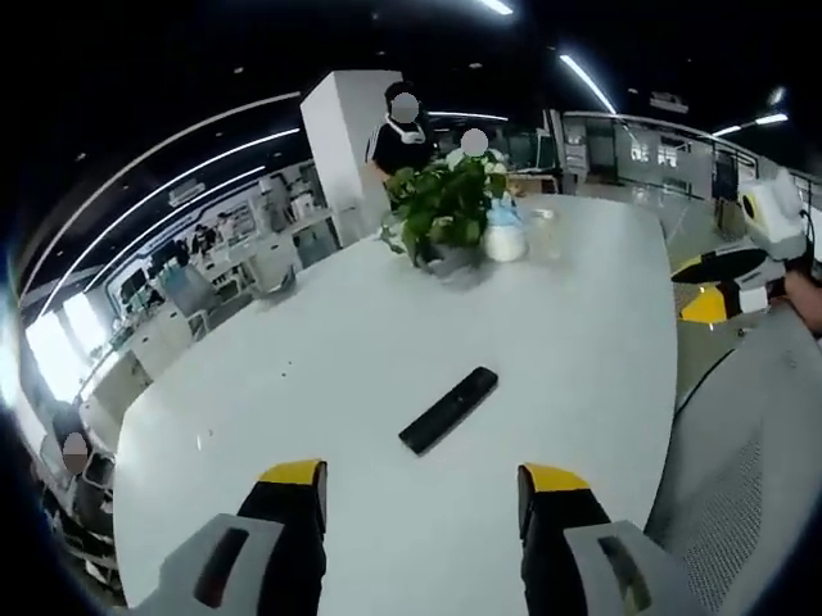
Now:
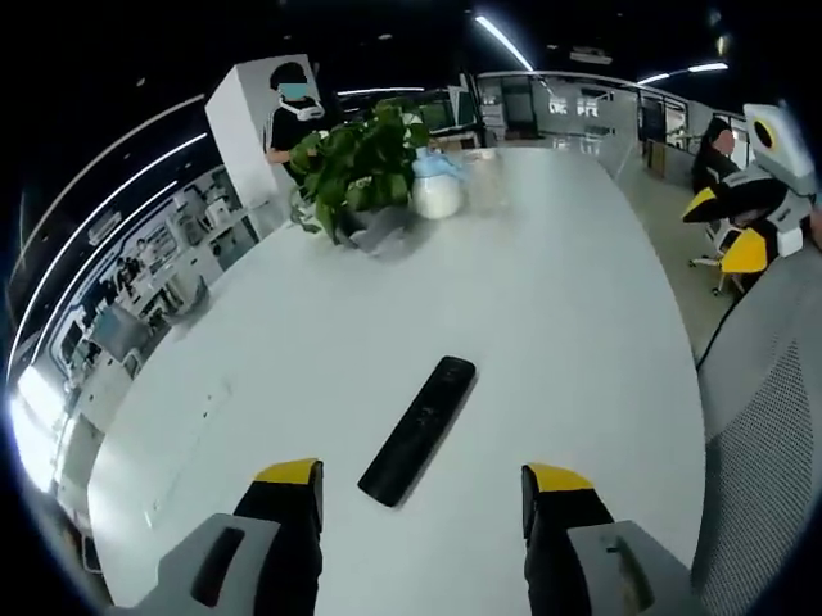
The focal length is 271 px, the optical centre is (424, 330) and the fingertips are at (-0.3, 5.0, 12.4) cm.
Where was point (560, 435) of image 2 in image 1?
[545, 437]
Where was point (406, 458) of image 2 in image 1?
[435, 425]
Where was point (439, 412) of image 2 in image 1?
[464, 403]
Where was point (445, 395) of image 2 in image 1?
[472, 392]
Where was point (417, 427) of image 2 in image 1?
[449, 407]
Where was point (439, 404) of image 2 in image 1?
[466, 398]
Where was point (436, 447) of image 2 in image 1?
[454, 425]
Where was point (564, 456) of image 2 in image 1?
[555, 456]
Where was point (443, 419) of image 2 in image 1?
[464, 408]
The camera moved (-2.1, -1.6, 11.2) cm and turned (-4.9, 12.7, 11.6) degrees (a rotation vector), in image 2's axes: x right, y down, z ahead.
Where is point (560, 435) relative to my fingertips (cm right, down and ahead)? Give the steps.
Same point in image 1: (545, 437)
Lens distortion: noticeable, but triangulation still works here
Without the rotation = (545, 437) rotated by (4.9, -12.7, -11.6) degrees = (491, 386)
Disparity in x = 491 - 560 = -69 px
Pixels from centre = 491 - 424 = 67 px
Depth = (focal length * move right - pixels from centre * move ahead) / disparity = (271 * (-2.1) - 67 * 11.2) / (-69) = (-569.1 - 750.4) / (-69) = -1319.5 / (-69) = 19.1 cm
Right of the camera: about 11.2 cm
Down from the camera: about 8.6 cm
Offset = (right, down, depth) - fingertips = (11.2, 8.6, 19.1) - (-0.3, 5.0, 12.4) = (11.5, 3.6, 6.7) cm
Is that point where the fingertips would close? no
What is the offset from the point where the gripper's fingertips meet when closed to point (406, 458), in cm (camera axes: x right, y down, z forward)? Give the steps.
Same point in image 1: (435, 425)
Lens distortion: too large to triangulate
Depth: about 20.2 cm
Right of the camera: about -1.5 cm
Down from the camera: about 10.4 cm
Offset = (right, down, depth) - fingertips = (-1.5, 10.4, 20.2) - (-0.3, 5.0, 12.4) = (-1.2, 5.4, 7.8) cm
Is that point where the fingertips would close? no
